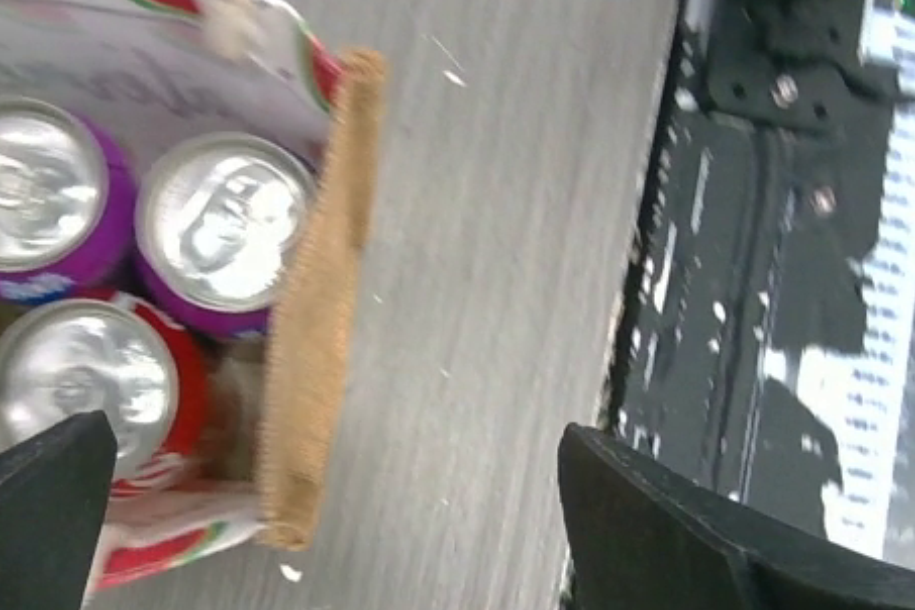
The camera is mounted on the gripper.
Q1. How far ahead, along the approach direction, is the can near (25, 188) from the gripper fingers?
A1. 0.100 metres

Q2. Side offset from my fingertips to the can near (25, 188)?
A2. left by 0.092 metres

